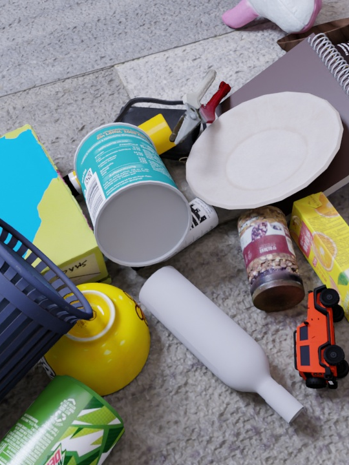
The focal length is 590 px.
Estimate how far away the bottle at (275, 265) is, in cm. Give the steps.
Opposite edges: (259, 207), (281, 311)
Physical span ≈ 11.6 cm
Span in the image = √((281 − 259)² + (311 − 207)²) = 106 px
Depth = focal length × physical span / span in the image = 590 × 11.6 / 106 = 64.6 cm
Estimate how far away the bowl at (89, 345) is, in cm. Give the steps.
Opposite edges: (127, 293), (83, 383)
Physical span ≈ 10.2 cm
Span in the image = √((127 − 83)² + (383 − 293)²) = 100 px
Depth = focal length × physical span / span in the image = 590 × 10.2 / 100 = 60.2 cm
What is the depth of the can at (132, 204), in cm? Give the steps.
Opposite edges: (112, 122), (154, 264)
Physical span ≈ 16.1 cm
Span in the image = √((154 − 112)² + (264 − 122)²) = 148 px
Depth = focal length × physical span / span in the image = 590 × 16.1 / 148 = 64.2 cm
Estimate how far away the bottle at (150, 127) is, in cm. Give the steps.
Opposite edges: (68, 187), (170, 127)
Physical span ≈ 14.5 cm
Span in the image = √((170 − 68)² + (187 − 127)²) = 118 px
Depth = focal length × physical span / span in the image = 590 × 14.5 / 118 = 72.5 cm
